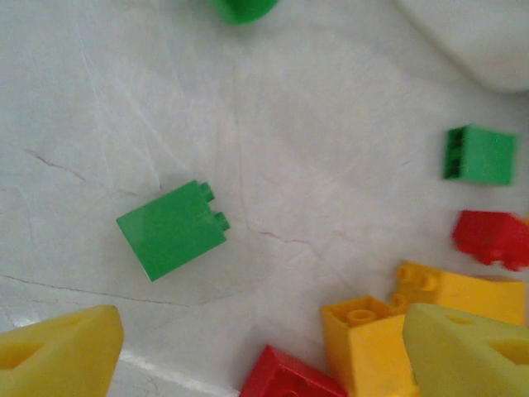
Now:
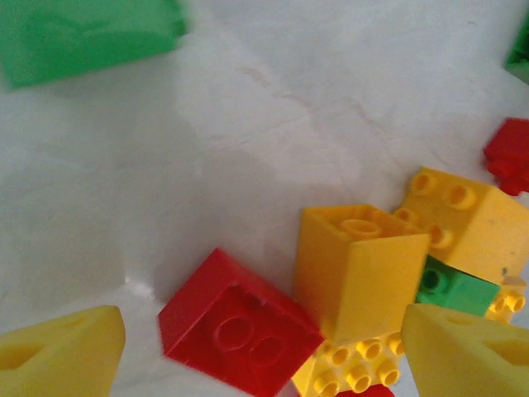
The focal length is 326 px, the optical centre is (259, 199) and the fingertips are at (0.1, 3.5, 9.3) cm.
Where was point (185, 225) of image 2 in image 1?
[245, 332]
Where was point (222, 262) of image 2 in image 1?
[272, 354]
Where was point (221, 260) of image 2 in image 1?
[271, 353]
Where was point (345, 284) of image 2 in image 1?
[352, 360]
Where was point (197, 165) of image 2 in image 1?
[245, 292]
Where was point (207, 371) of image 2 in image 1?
out of view
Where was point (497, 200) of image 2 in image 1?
[453, 281]
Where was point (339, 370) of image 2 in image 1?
out of view
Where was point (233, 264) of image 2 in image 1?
[280, 354]
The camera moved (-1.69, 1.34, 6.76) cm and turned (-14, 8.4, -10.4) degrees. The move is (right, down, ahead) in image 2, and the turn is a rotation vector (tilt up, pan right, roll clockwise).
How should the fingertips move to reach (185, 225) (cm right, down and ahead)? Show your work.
Match in image 1: (245, 332)
Lens distortion: small, but there's too little parallax to triangulate reliably
Depth ≈ 10.7 cm
Right of the camera = (x − centre x) × depth ÷ focal length = (185 − 259) × 10.7 ÷ 326 = -2.4 cm
Down from the camera = (y − centre y) × depth ÷ focal length = (225 − 199) × 10.7 ÷ 326 = 0.9 cm
Offset = (right, down, depth) − fingertips = (-2.4, 0.9, 10.7) − (0.1, 3.5, 9.3) = (-2.5, -2.6, 1.4) cm
Between the fingers? no
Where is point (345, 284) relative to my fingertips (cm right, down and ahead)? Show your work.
Match in image 1: (352, 360)
Lens distortion: small
With the camera's turn undone = (352, 360) rotated by (14, -8.4, 10.4) degrees = (276, 276)
Shift in x = 276 − 345 = -69 px
Pixels from centre = 276 − 259 = 17 px
Depth = (focal length × move right − pixels from centre × move ahead) ÷ shift = (326 × (-1.69) − 17 × 6.76) ÷ (-69) = (-550.94 − 114.92) ÷ (-69) = -665.86 ÷ (-69) = 9.7 cm
Right of the camera = (x − centre x) × depth ÷ focal length = (345 − 259) × 9.7 ÷ 326 = 2.6 cm
Down from the camera = (y − centre y) × depth ÷ focal length = (284 − 199) × 9.7 ÷ 326 = 2.5 cm
Offset = (right, down, depth) − fingertips = (2.6, 2.5, 9.7) − (0.1, 3.5, 9.3) = (2.5, -1.0, 0.4) cm
Between the fingers? maybe
